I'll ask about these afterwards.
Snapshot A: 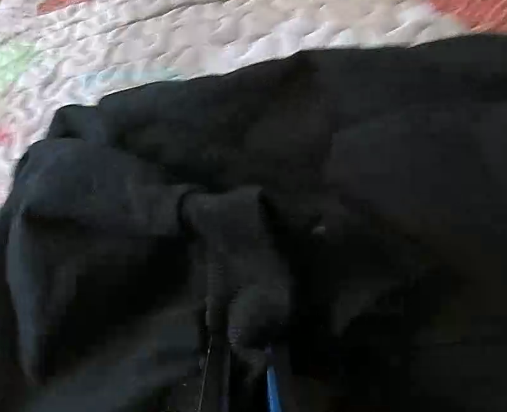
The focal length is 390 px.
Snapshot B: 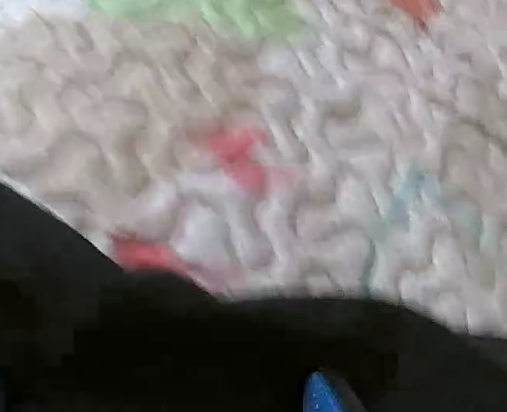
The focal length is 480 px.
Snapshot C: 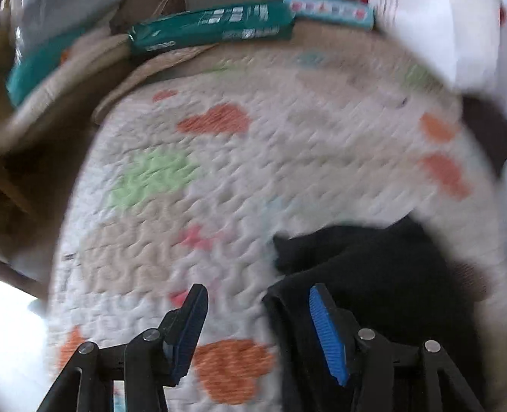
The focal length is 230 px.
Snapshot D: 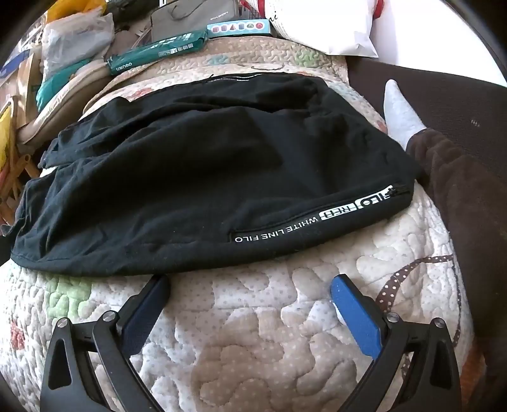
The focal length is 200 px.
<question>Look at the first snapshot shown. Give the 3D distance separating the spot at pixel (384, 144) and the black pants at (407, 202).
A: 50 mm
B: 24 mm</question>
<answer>B</answer>
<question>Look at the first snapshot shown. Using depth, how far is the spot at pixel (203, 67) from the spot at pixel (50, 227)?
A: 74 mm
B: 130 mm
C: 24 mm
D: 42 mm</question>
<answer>B</answer>
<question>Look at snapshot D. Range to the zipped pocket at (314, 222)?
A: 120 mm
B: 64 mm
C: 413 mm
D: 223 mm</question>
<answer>A</answer>
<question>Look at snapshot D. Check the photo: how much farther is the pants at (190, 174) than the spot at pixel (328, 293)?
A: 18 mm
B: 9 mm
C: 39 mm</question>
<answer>C</answer>
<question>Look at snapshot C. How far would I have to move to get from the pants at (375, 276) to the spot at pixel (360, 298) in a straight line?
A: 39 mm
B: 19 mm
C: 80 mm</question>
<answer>B</answer>
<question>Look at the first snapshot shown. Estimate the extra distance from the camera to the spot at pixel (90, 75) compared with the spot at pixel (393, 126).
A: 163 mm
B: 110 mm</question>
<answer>B</answer>
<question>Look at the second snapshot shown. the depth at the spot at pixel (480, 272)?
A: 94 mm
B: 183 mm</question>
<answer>B</answer>
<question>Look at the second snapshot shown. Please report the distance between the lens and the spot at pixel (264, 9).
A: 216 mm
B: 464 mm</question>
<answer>A</answer>
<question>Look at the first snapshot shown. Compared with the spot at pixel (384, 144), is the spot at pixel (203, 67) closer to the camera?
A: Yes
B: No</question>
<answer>B</answer>
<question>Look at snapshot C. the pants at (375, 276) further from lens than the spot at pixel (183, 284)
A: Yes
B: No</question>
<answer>B</answer>
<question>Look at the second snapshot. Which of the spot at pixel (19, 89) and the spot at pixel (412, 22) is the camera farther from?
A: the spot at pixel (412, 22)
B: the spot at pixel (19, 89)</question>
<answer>A</answer>
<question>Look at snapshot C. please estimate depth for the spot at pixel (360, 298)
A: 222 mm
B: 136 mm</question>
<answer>B</answer>
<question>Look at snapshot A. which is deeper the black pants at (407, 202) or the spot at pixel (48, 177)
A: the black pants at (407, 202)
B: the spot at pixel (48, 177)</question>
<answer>B</answer>
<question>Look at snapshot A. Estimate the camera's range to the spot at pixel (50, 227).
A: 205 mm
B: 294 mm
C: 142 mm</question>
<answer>C</answer>
